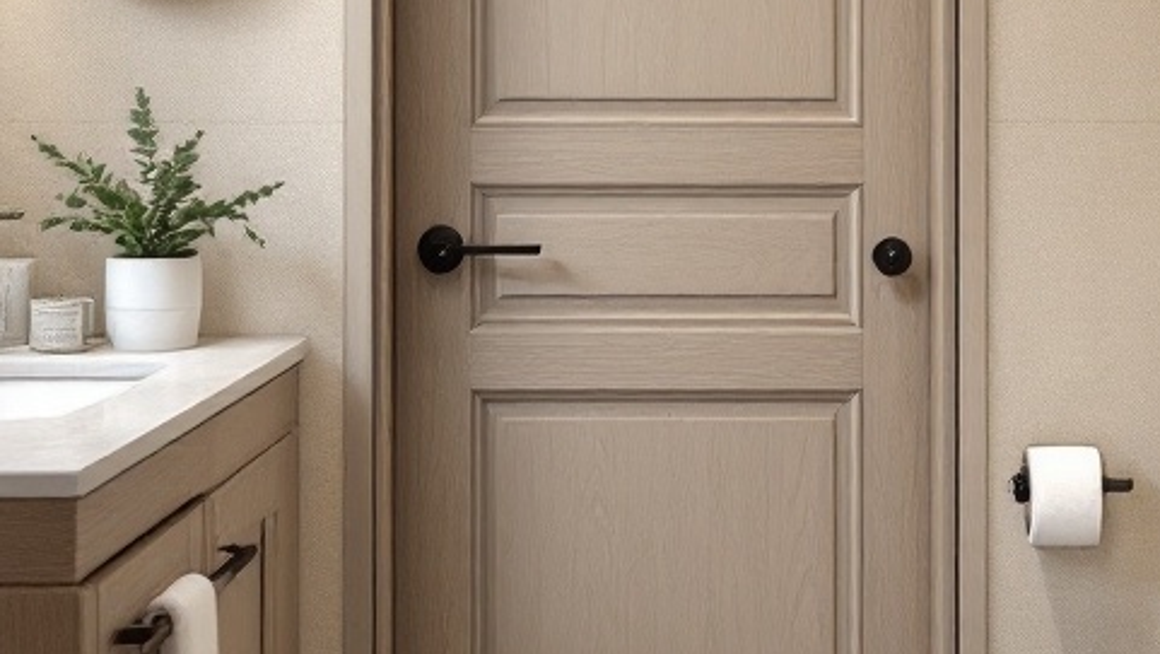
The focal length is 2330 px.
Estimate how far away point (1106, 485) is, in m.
2.928
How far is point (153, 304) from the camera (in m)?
2.818
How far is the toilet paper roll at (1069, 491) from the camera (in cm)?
289.1
